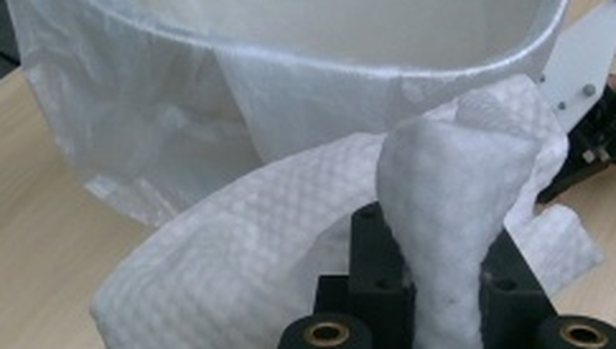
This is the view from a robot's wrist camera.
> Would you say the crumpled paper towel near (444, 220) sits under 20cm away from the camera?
Yes
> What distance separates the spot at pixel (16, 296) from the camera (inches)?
I'd say 16.0in.
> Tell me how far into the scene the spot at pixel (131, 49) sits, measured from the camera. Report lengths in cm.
Around 20.4cm.
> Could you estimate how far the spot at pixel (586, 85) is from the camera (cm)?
Roughly 29.1cm.
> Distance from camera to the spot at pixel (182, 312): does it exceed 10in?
No
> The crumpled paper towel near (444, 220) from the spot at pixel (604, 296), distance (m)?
I get 0.382m.
